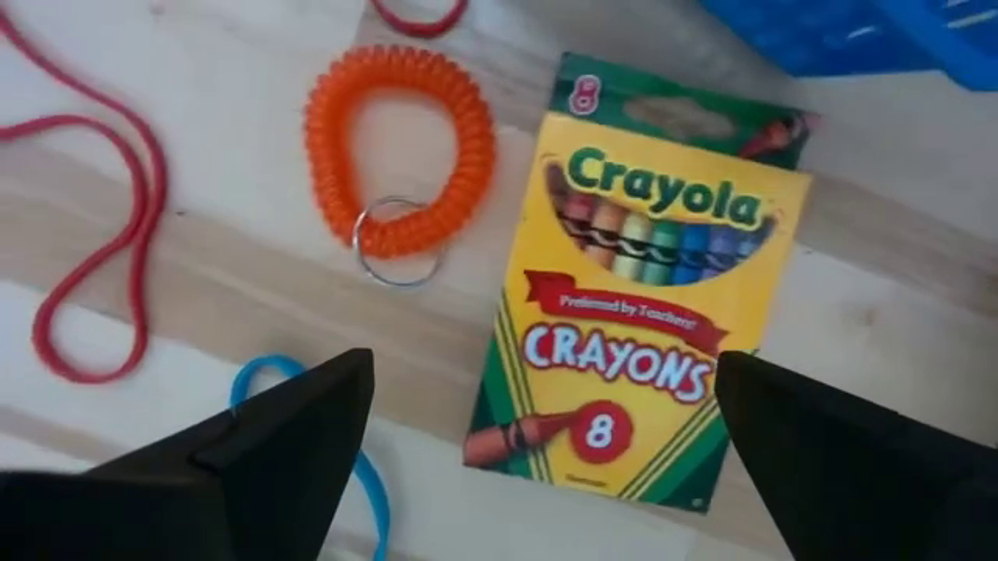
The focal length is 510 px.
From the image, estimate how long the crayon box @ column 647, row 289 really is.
The longest visible dimension of the crayon box @ column 647, row 289 is 11 centimeters.
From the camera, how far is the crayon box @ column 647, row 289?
The camera depth at the crayon box @ column 647, row 289 is 13 centimeters.
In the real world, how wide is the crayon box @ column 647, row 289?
The span of the crayon box @ column 647, row 289 from edge to edge is 7 centimeters.
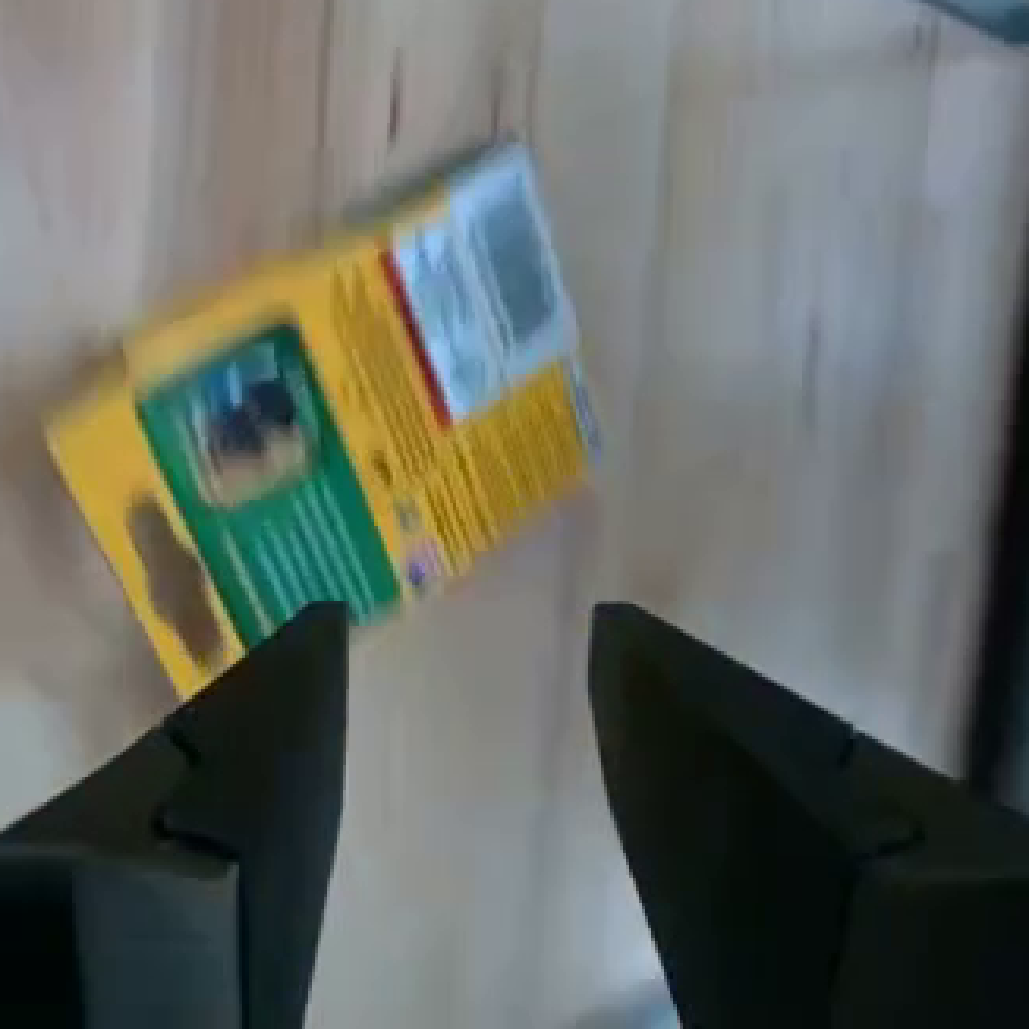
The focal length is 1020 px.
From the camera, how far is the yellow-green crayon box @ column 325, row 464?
The camera depth at the yellow-green crayon box @ column 325, row 464 is 18 centimeters.
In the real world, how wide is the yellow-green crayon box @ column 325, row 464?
The span of the yellow-green crayon box @ column 325, row 464 from edge to edge is 7 centimeters.
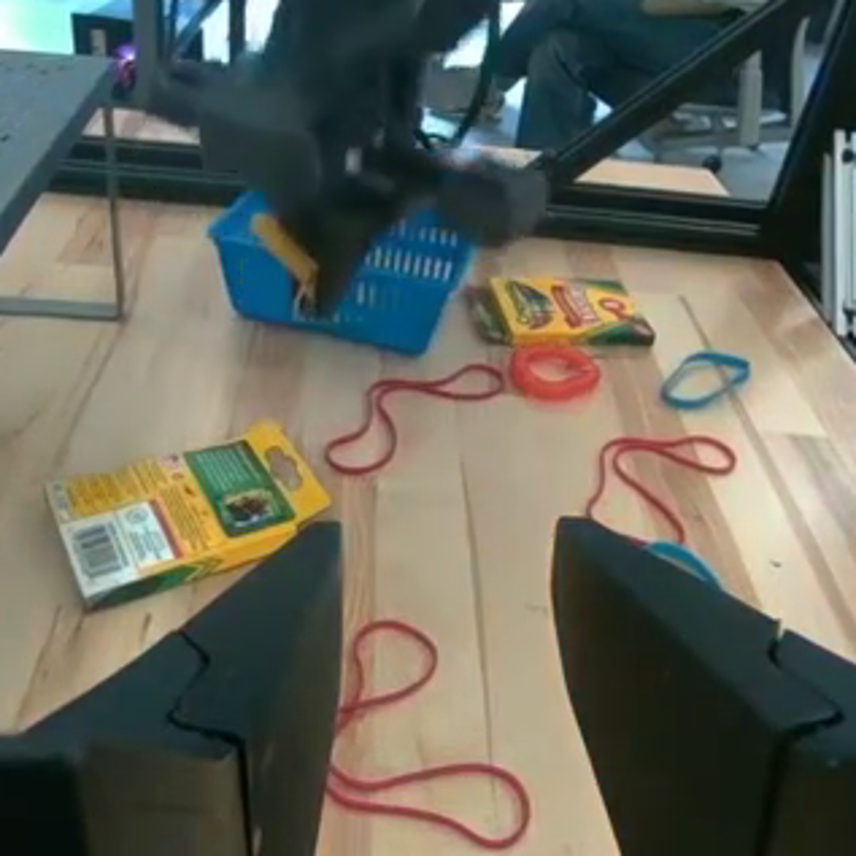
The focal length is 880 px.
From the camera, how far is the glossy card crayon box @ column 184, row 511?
The camera depth at the glossy card crayon box @ column 184, row 511 is 40 centimeters.
